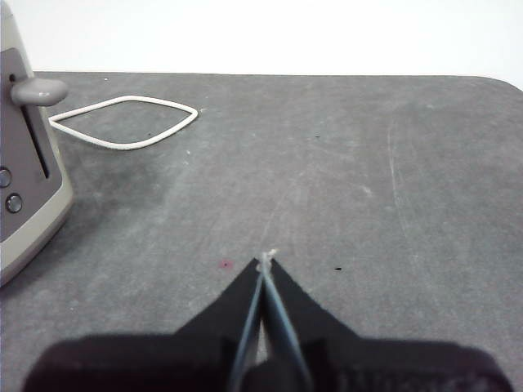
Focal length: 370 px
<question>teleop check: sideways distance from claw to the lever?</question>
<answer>15 centimetres left.</answer>
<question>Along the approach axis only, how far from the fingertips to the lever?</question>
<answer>13 centimetres.</answer>
